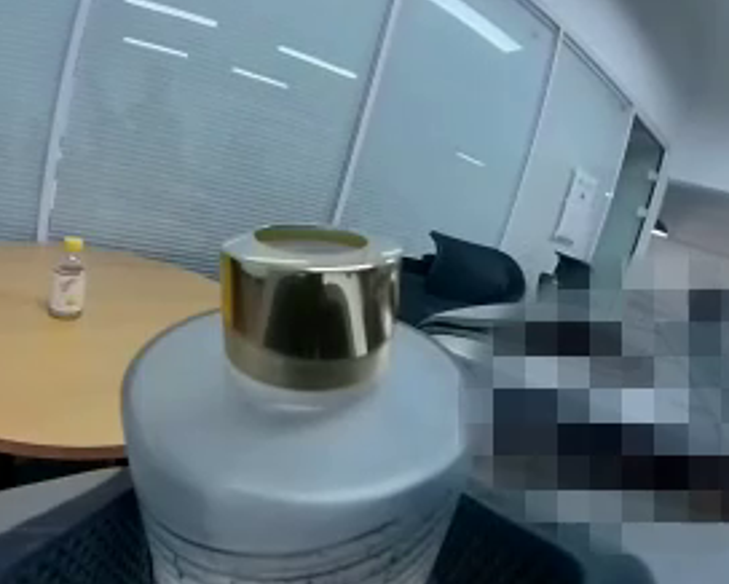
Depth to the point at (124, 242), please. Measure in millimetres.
1249 mm from the camera.
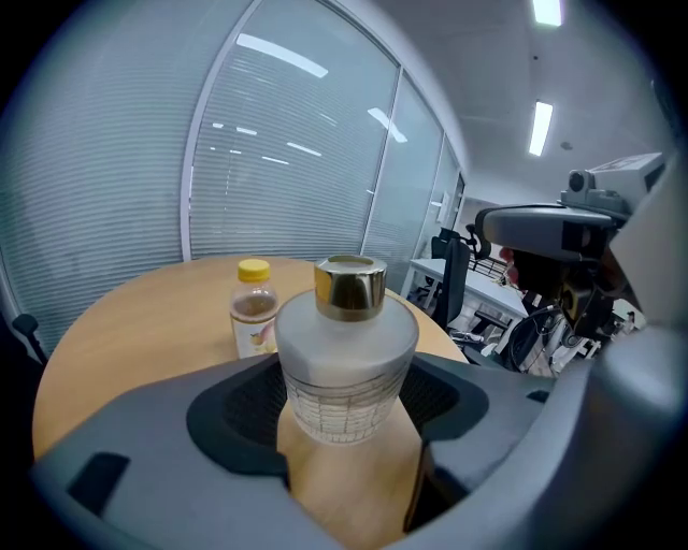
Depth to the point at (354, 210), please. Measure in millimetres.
1054 mm from the camera.
